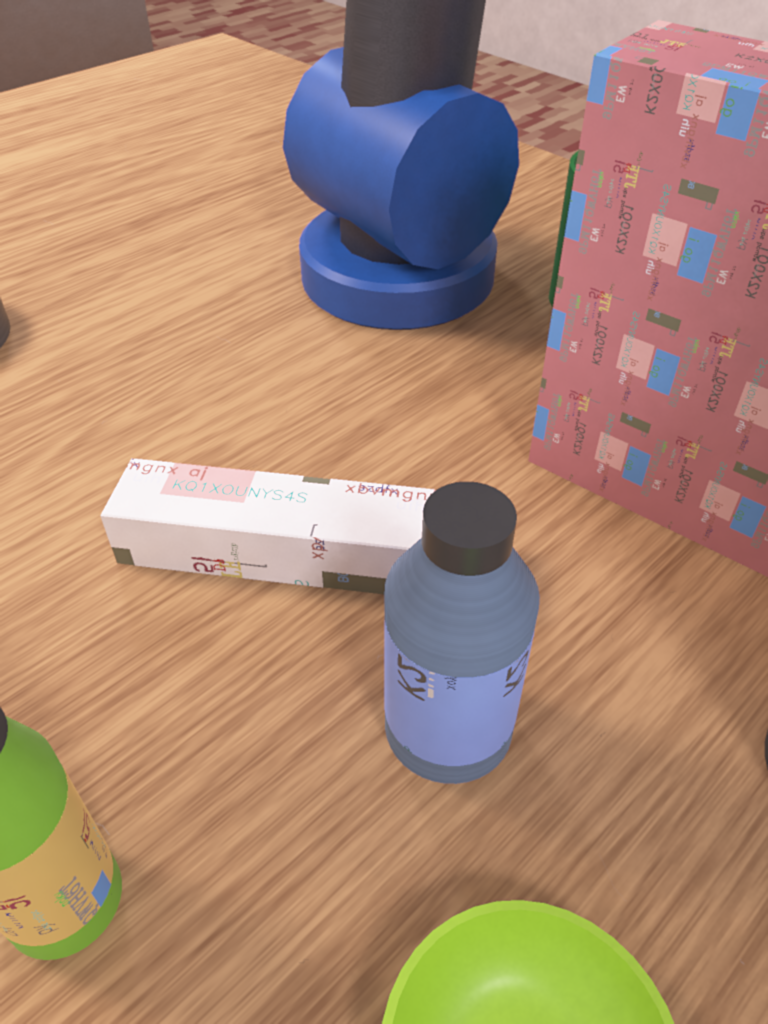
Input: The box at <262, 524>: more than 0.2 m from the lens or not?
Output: Yes
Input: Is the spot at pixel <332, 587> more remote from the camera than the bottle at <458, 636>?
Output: Yes
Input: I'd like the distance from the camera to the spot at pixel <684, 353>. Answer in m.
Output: ~0.373 m
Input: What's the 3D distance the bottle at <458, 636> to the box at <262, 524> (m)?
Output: ~0.147 m
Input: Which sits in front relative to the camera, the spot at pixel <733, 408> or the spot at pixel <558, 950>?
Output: The spot at pixel <558, 950>
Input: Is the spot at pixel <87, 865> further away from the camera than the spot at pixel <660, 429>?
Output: No
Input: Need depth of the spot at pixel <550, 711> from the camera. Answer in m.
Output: ~0.362 m
